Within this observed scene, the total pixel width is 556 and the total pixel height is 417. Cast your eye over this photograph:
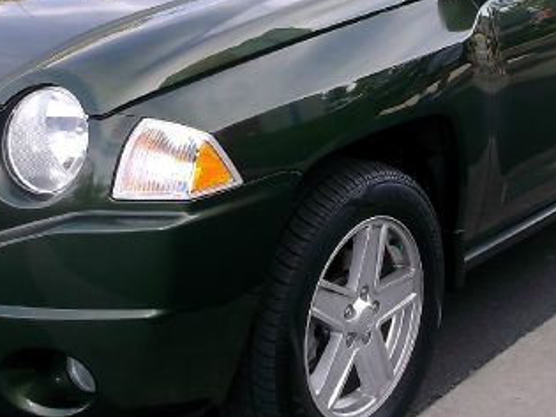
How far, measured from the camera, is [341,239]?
2663mm

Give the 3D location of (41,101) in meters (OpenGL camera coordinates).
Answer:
(-0.51, 0.23, -2.37)

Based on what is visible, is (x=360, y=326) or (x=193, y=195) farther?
(x=360, y=326)

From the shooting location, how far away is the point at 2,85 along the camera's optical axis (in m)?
2.39

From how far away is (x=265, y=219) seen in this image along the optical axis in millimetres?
2457

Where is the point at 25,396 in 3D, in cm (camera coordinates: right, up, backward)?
(-55, -41, -243)

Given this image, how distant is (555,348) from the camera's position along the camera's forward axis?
3598mm

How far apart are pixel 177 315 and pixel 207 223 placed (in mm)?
203

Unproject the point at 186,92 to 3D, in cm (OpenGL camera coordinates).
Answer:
(-20, 25, -238)

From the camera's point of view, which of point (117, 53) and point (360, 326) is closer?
point (117, 53)

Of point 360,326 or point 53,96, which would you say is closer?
point 53,96

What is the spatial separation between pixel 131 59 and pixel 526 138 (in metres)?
1.43

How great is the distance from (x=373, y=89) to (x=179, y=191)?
0.65 m

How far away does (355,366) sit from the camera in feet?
9.50

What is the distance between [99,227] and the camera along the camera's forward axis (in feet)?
7.49

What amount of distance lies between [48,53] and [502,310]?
2076 millimetres

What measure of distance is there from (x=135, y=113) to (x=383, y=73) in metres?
0.73

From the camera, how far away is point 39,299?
2.32 meters

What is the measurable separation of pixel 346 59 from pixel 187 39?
1.40ft

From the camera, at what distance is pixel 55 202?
2310mm

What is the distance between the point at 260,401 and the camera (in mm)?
2614
